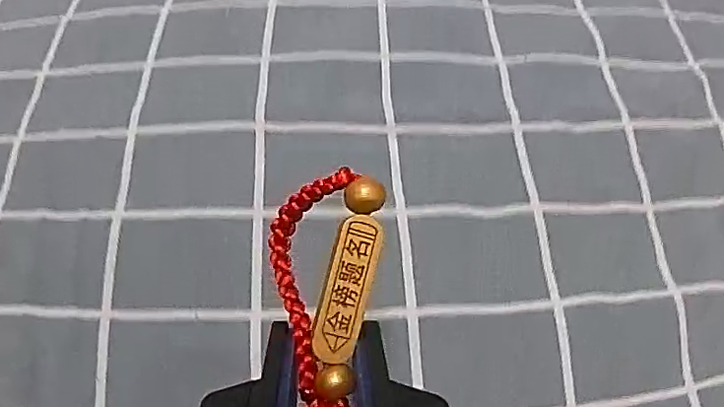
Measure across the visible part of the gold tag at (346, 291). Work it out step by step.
Actual span: about 2.9 cm
Edge pixels: (328, 363), (366, 214)
Apparent span = sqrt((366 - 328)^2 + (363 - 214)^2) = 154 px
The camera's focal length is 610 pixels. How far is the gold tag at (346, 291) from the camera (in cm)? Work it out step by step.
Distance from the camera = focal length * actual span / apparent span = 610 * 2.9 / 154 = 11.5 cm
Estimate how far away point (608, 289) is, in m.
0.19
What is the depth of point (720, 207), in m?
0.21
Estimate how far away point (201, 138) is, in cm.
22.3
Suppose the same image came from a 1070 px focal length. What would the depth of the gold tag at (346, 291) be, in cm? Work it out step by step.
Distance from the camera = focal length * actual span / apparent span = 1070 * 2.9 / 154 = 20.1 cm
